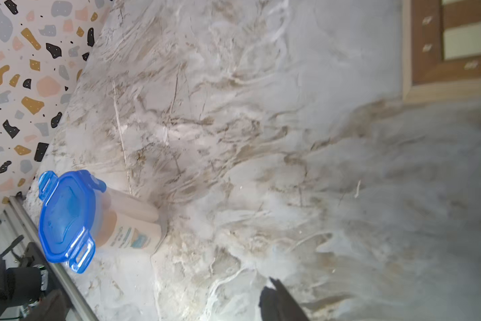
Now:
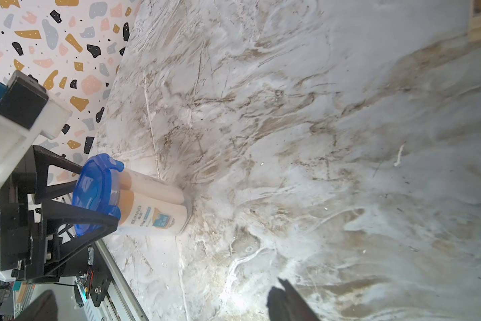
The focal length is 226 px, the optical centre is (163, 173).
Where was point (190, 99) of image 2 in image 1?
[166, 117]
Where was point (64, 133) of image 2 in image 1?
[12, 137]
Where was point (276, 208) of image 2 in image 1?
[255, 230]
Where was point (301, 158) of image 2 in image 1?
[277, 185]
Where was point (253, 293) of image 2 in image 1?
[234, 314]
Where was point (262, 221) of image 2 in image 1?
[241, 242]
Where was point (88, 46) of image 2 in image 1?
[48, 44]
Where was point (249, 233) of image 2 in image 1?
[229, 254]
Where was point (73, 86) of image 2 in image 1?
[27, 85]
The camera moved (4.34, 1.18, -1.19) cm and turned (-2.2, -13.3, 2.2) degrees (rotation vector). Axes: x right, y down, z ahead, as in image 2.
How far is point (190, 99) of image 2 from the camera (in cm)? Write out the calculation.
Same point in image 1: (166, 117)
Lens distortion: small, but non-square pixels can throw off triangulation
Depth ≈ 38.0 cm
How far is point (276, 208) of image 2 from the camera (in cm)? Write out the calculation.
Same point in image 1: (255, 230)
Lens distortion: small
With the camera's turn undone = (255, 230) rotated by (2.2, 13.3, -2.2) degrees = (325, 223)
Parallax in x = 325 - 276 = 49 px
Pixels from centre = 325 - 163 = 162 px
Depth = (focal length × move right - pixels from centre × move ahead) / parallax = (226 × 4.34 - 162 × (-1.19)) / 49 = (980.84 - (-192.78)) / 49 = 1173.62 / 49 = 24.0 cm
